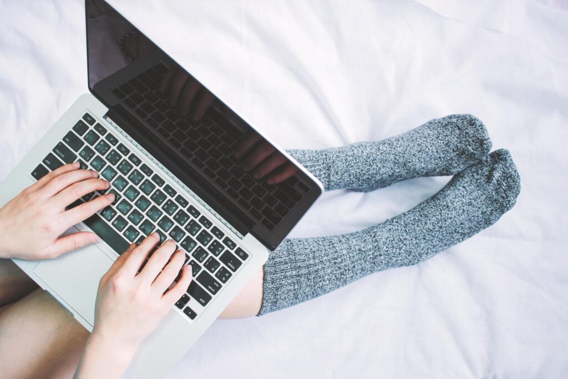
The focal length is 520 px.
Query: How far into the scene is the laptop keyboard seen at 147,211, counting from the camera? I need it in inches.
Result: Looks like 25.5 in.
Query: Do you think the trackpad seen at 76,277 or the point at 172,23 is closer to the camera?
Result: The trackpad seen at 76,277 sits closer.
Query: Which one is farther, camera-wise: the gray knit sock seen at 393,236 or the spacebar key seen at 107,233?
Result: The gray knit sock, it's more distant.
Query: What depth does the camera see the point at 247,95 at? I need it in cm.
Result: 84.2 cm, roughly.
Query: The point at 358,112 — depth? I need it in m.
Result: Looks like 0.854 m.
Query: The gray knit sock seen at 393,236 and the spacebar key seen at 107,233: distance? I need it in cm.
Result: Around 40.9 cm.
